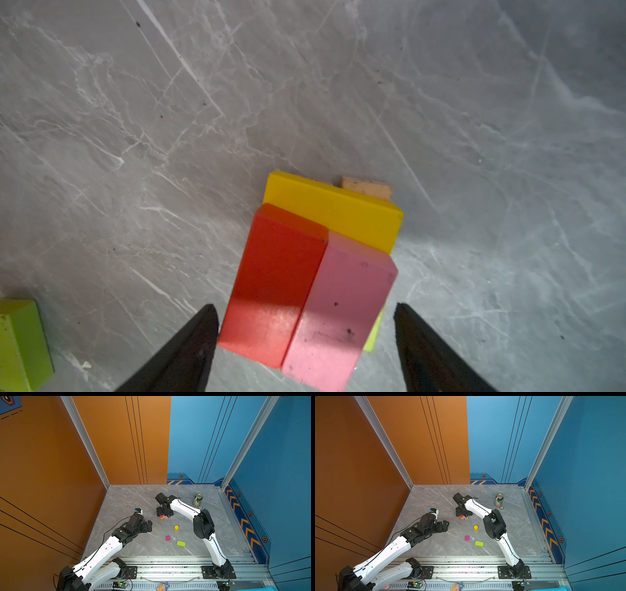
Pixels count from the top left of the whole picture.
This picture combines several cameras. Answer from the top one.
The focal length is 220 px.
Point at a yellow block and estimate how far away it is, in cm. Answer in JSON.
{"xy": [338, 210], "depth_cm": 9.5}
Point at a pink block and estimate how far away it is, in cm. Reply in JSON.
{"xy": [338, 311], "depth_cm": 8.7}
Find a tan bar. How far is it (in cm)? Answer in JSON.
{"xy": [367, 188], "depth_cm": 10.8}
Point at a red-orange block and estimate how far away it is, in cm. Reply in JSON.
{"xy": [273, 281], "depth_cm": 8.7}
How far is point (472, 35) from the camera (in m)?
0.105
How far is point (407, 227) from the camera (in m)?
0.124
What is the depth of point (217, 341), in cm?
9.3
